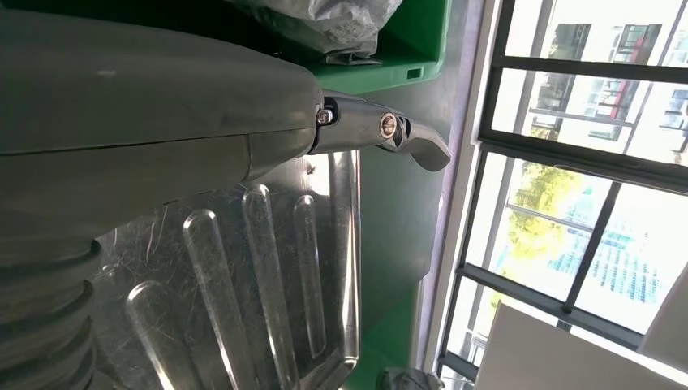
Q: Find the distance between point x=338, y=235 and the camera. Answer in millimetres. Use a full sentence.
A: In this image, the depth of point x=338, y=235 is roughly 347 millimetres.
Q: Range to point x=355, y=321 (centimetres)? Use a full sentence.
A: Point x=355, y=321 appears at a camera distance of 39.3 centimetres.
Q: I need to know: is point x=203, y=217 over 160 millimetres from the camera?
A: Yep.
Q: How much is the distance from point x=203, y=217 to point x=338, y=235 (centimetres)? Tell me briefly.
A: Straight-line distance, point x=203, y=217 to point x=338, y=235: 14.7 centimetres.
